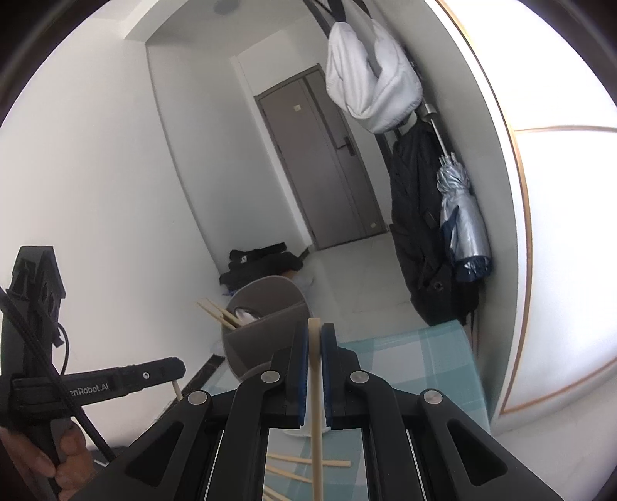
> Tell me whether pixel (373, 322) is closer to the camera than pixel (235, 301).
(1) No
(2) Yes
1
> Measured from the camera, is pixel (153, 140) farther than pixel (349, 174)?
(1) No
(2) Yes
1
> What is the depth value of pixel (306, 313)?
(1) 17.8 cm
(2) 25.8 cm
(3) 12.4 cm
2
